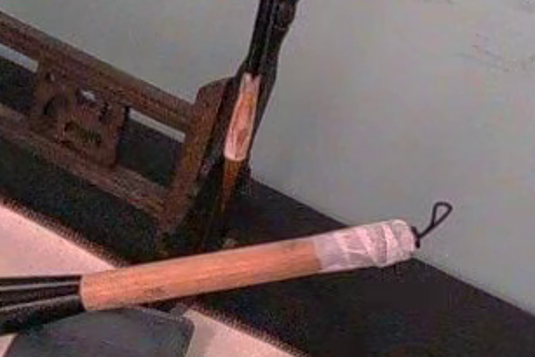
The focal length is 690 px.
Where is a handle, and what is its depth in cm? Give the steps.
Position in the image: (377, 244)
Endpoints: (80, 297), (413, 238)
Size in pixels = sqrt((413 - 80)^2 + (297 - 238)^2) = 338 px
True size: about 11.5 cm
Distance from the camera = focal length * true size / size in pixels = 690 * 11.5 / 338 = 23.5 cm
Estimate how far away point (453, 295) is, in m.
0.449
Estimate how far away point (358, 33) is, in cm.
43.8
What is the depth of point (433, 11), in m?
0.420
